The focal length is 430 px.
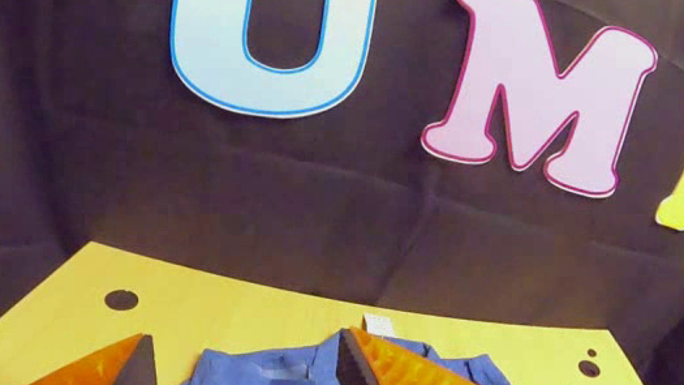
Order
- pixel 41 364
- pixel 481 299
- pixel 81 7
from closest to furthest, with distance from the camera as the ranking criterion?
pixel 41 364
pixel 81 7
pixel 481 299

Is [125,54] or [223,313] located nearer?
[125,54]

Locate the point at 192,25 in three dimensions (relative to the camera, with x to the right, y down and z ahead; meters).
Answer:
(-0.192, -0.260, 0.497)

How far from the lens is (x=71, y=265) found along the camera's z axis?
23.30 inches

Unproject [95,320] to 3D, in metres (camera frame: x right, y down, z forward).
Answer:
(-0.342, 0.214, 0.494)

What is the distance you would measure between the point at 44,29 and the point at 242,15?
1.072 feet

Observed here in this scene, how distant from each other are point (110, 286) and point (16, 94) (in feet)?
1.346

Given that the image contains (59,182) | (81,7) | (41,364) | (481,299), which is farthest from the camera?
(481,299)

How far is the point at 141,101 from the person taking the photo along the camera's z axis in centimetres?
54.5

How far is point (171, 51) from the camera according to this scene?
0.511 m

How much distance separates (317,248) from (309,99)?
26.7 cm

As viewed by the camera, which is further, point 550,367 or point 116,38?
point 550,367

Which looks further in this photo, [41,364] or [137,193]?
[137,193]

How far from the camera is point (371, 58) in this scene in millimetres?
531

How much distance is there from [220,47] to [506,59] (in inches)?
15.51

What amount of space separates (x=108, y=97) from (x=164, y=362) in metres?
0.446

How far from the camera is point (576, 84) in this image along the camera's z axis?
21.21 inches

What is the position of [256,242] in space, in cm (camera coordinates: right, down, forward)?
(-13.6, 9.1, 65.1)

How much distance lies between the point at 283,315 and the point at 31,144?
1.788 ft

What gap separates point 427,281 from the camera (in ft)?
2.244

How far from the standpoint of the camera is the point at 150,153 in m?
0.582

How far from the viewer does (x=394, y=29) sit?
1.693 feet

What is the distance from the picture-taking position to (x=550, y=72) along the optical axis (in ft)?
1.748
